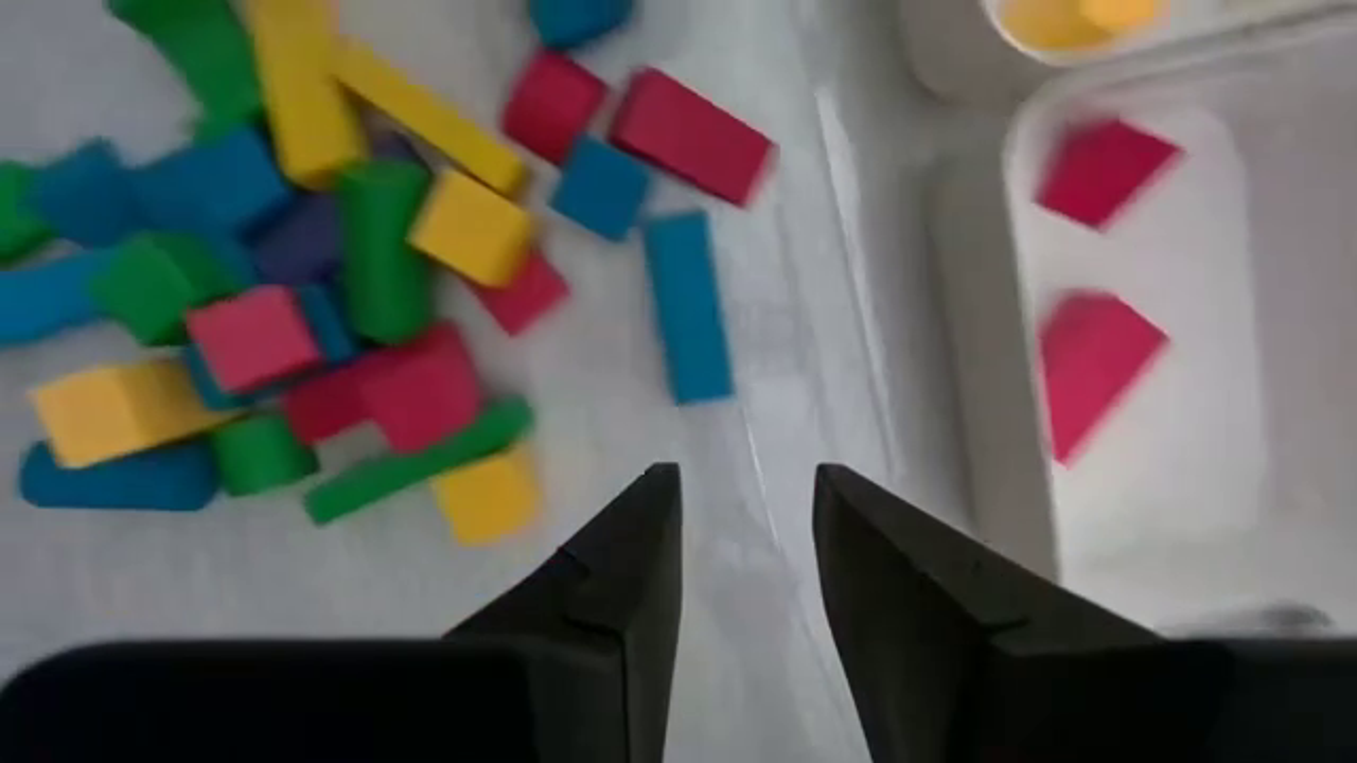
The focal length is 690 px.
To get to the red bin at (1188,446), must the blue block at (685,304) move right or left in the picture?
Right
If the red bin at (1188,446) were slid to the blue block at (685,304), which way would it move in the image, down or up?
Up
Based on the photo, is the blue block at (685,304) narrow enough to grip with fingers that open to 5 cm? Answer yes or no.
Yes
